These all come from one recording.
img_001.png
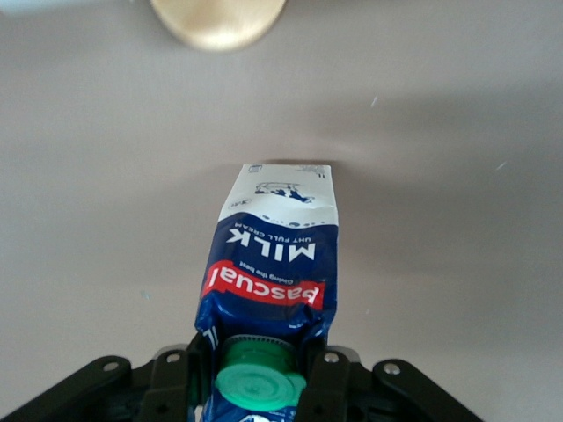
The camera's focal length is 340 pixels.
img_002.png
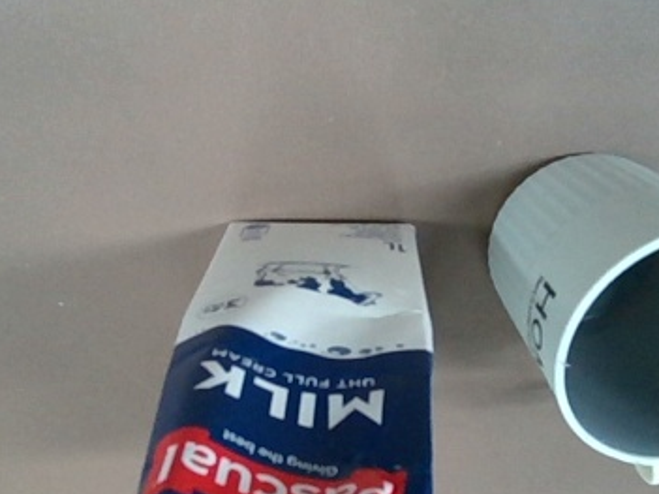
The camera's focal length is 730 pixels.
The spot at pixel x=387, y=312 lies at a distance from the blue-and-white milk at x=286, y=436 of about fifty-nine millimetres.
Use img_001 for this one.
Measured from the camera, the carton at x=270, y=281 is one hundred thirty-six millimetres away.
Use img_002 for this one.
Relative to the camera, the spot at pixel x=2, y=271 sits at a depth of two hundred ninety-two millimetres.
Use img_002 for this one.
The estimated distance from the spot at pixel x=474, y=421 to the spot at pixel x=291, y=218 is one hundred twenty-seven millimetres.
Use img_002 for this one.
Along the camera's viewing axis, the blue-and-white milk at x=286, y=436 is one hundred forty-six millimetres out.
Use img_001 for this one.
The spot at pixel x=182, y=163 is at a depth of three hundred thirty-five millimetres.
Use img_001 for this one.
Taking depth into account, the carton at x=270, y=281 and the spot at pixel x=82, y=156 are three hundred one millimetres apart.
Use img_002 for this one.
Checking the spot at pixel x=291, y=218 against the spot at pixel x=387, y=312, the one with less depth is the spot at pixel x=387, y=312.
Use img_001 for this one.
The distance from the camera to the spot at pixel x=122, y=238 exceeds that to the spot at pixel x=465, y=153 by sixty-nine millimetres.
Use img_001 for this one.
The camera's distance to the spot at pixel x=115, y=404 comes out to one hundred four millimetres.
